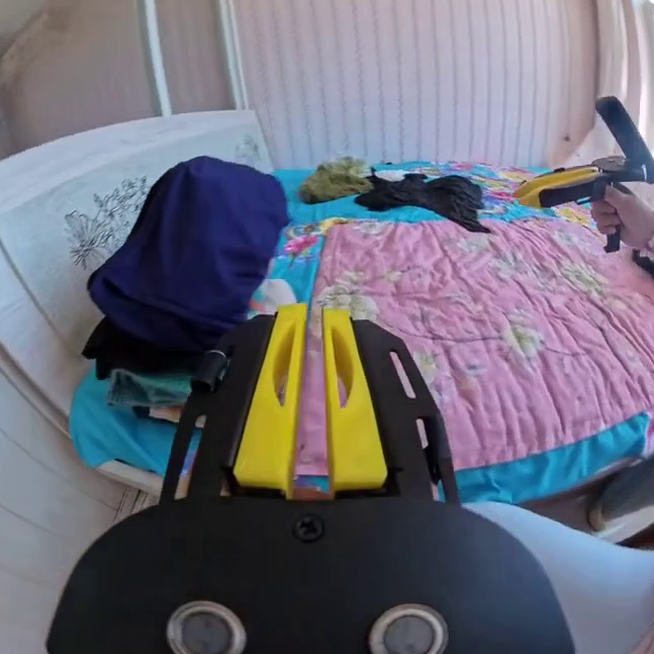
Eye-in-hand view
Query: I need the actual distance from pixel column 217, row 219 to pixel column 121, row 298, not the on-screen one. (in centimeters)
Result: 19.2
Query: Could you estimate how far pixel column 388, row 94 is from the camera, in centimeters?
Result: 169.2
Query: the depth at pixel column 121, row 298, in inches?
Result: 14.0
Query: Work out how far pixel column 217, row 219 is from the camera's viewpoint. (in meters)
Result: 0.406
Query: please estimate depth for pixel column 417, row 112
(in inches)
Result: 69.4
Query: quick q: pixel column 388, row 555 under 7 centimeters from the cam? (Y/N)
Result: Y
